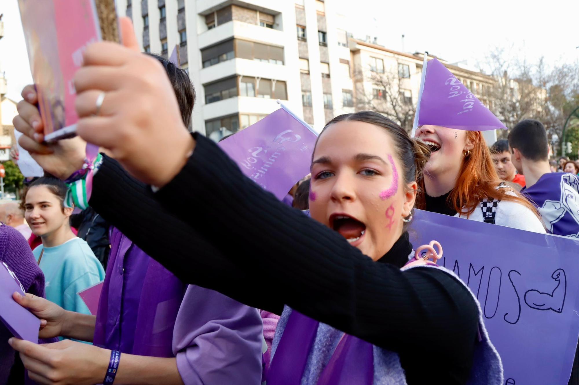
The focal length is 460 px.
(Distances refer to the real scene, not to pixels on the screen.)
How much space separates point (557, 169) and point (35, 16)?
19.5 meters

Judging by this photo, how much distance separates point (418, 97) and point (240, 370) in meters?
1.94

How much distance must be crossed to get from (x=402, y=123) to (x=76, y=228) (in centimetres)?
2366

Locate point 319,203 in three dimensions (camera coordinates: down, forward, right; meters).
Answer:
(0.03, 1.43, 0.09)

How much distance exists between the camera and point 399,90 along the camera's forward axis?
92.1 ft

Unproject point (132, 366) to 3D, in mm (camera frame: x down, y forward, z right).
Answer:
(549, 1447, -495)

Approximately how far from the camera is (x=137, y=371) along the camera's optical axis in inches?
57.2

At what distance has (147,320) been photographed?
1579 millimetres

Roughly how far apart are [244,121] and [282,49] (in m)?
6.51

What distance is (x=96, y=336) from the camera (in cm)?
180

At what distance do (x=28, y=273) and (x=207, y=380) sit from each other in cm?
91

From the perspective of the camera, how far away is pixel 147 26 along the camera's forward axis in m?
35.7

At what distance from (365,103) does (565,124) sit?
13587 millimetres

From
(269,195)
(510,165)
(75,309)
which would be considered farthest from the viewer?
(510,165)

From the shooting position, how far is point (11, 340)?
1459 millimetres

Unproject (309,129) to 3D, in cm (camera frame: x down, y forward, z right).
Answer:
(-34, 250, 11)

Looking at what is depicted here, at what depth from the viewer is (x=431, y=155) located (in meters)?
2.92

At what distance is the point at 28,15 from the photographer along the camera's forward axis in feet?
2.93

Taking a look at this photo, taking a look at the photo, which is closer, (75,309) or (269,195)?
(269,195)

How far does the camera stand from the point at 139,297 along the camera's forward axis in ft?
5.41

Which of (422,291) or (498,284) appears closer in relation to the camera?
(422,291)

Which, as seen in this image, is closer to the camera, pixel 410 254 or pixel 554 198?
pixel 410 254

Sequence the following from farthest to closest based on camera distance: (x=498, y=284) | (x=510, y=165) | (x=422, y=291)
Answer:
(x=510, y=165), (x=498, y=284), (x=422, y=291)
